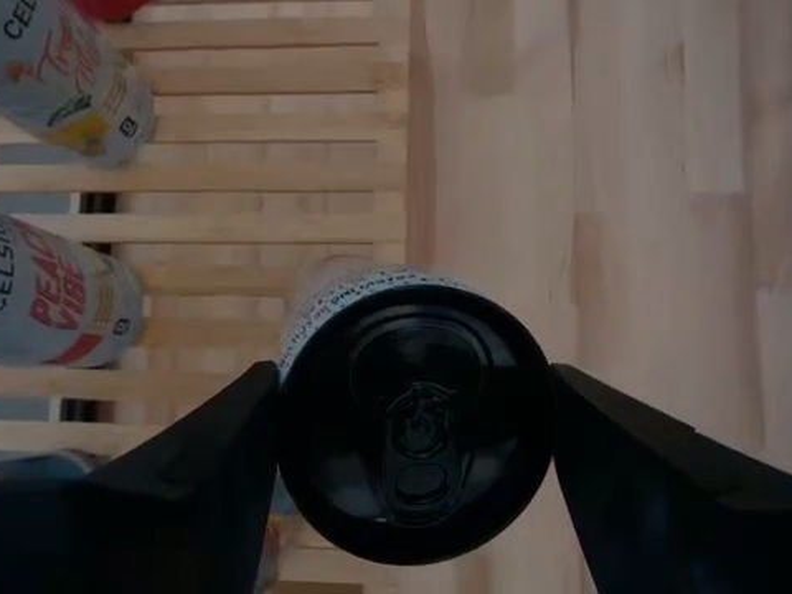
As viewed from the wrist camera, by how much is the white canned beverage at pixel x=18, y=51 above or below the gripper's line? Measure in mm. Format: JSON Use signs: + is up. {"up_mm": 75}
